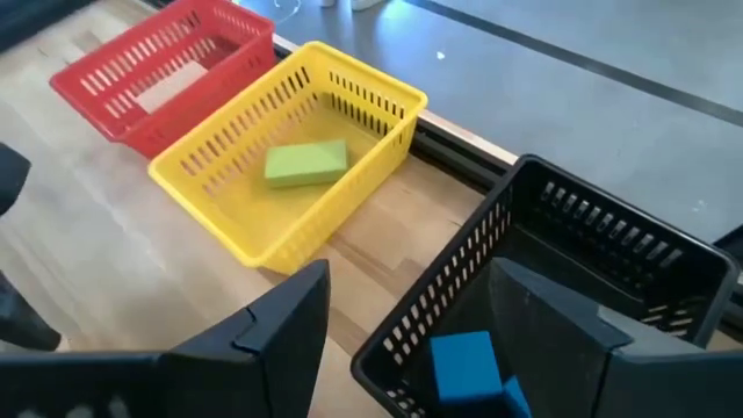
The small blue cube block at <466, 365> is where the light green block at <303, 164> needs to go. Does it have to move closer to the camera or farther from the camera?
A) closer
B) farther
A)
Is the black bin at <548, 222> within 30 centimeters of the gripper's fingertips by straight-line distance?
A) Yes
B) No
A)
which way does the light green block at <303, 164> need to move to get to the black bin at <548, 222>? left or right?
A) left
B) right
B)
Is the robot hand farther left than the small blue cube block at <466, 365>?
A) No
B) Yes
B)
